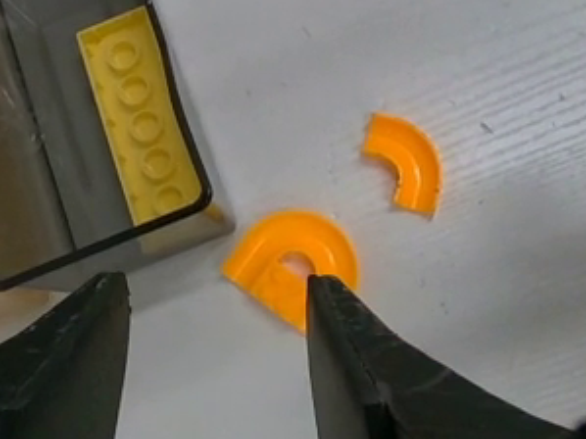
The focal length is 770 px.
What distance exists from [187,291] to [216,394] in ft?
0.135

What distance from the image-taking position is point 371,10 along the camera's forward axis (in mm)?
310

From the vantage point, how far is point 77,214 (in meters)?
0.308

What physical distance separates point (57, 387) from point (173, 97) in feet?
0.578

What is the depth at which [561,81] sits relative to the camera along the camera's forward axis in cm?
29.6

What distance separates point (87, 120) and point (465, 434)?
26.9 cm

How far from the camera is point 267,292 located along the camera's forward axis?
0.941 feet

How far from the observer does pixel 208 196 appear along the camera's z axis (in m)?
0.238

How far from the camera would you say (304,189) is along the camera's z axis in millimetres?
300

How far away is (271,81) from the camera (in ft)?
1.014

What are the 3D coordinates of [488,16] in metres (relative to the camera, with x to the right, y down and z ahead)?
(0.076, -0.079, 0.304)

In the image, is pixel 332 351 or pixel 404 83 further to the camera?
pixel 404 83

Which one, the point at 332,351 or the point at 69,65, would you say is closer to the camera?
the point at 332,351

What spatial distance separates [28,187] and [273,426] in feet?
0.439

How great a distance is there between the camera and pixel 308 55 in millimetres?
309

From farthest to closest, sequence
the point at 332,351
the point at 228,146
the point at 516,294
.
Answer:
the point at 228,146 → the point at 516,294 → the point at 332,351

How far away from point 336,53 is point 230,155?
0.059 m

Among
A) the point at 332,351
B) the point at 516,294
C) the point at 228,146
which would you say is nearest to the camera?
the point at 332,351

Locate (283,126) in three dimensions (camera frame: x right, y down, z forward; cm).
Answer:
(-0.4, -3.7, 30.5)

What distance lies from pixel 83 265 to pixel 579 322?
0.573ft

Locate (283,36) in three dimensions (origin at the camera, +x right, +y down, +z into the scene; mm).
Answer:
(-4, -75, 312)

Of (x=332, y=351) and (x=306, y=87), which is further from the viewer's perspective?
(x=306, y=87)

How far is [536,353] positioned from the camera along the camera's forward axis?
28.0 centimetres
